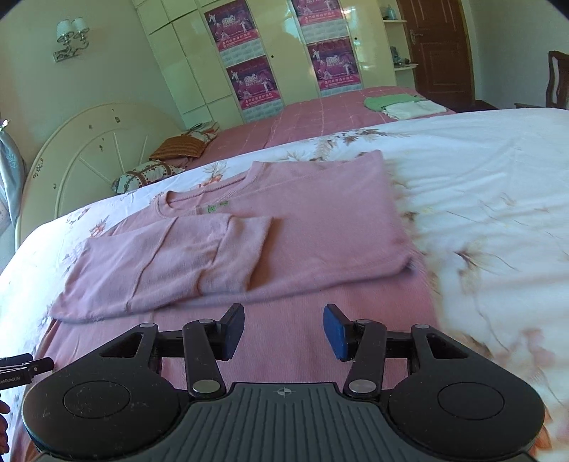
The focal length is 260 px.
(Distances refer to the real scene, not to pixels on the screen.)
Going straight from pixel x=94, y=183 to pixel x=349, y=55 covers 2.148 m.
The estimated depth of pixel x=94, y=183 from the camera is 1.192 m.
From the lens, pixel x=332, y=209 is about 0.264 m away.
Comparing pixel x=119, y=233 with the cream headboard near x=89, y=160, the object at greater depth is the cream headboard near x=89, y=160.
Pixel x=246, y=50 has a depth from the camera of 1.816 m.
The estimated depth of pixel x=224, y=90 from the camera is 2.071 m.
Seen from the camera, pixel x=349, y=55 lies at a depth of 1.792 m.
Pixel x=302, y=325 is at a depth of 0.183 m.
